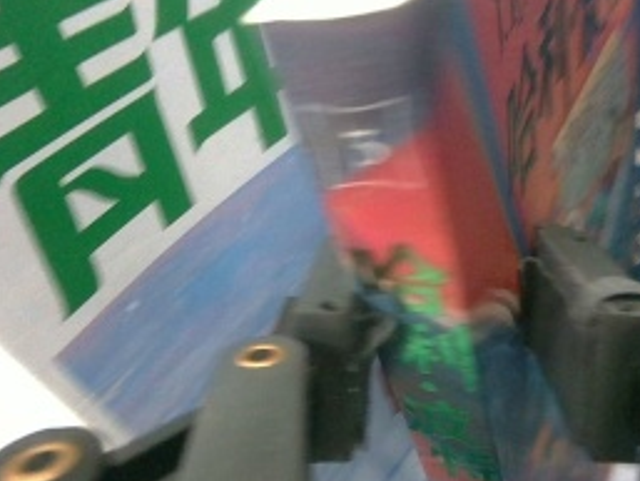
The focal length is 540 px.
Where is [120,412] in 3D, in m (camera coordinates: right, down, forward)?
(-0.043, 0.038, 0.129)

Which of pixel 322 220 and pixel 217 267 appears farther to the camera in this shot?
pixel 322 220

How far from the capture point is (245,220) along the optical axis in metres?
0.15

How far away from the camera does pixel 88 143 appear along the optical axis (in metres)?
0.11

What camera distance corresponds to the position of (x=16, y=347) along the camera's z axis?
0.360ft

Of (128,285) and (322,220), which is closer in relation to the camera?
(128,285)

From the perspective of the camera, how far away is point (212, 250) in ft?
0.46

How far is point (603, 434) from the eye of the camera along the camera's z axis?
0.229ft

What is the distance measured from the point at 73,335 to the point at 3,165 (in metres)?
0.04

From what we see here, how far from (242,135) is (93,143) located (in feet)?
0.12

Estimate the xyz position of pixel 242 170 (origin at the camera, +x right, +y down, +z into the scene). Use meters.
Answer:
(-0.019, -0.018, 0.143)

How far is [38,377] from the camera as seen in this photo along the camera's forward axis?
0.11 metres

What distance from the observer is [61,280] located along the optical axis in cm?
11.4

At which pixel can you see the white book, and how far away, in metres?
(63, 118), 0.108 metres

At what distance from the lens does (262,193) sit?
150 mm

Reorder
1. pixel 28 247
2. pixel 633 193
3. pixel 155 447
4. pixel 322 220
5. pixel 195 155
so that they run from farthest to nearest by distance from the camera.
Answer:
pixel 633 193
pixel 322 220
pixel 195 155
pixel 28 247
pixel 155 447

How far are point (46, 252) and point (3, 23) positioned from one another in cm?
4.1

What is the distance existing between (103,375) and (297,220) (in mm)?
64
